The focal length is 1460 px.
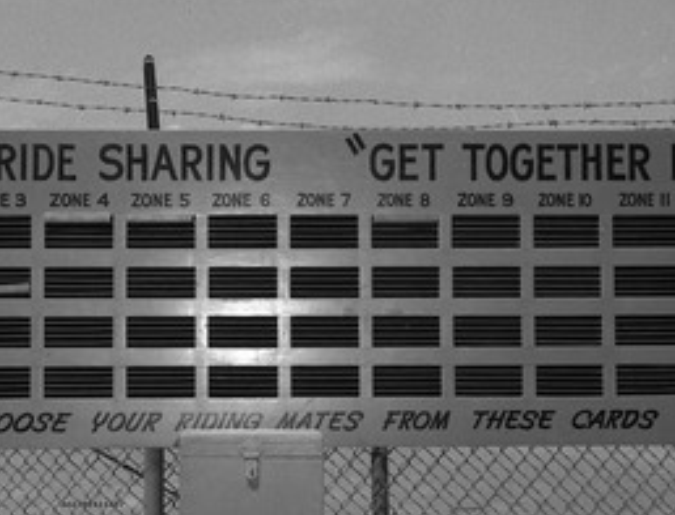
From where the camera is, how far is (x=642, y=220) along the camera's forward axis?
353 cm

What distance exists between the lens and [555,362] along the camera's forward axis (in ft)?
11.4

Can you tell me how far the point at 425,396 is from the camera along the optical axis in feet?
11.4

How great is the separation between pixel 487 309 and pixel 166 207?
801 millimetres

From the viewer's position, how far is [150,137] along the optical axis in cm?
347

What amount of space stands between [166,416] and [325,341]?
0.42 m

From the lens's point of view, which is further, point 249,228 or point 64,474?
point 64,474

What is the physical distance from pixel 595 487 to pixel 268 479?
45.0ft

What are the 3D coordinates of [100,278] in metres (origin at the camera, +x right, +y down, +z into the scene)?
(-0.56, 0.05, 3.45)

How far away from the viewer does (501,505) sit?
576 inches

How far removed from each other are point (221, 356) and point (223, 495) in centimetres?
33

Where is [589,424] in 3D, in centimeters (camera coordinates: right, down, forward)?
(59, 40, 347)

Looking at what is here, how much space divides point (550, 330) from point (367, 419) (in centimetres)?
48

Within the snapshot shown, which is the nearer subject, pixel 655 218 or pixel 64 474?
pixel 655 218

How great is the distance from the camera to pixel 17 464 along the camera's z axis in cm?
1661

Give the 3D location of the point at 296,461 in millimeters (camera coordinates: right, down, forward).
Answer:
(-95, 478, 3412)

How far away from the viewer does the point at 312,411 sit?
3454 mm

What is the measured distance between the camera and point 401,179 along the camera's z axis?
3.49 m

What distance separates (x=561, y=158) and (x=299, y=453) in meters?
0.94

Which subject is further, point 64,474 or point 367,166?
point 64,474

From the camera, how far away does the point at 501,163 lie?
3.50 m
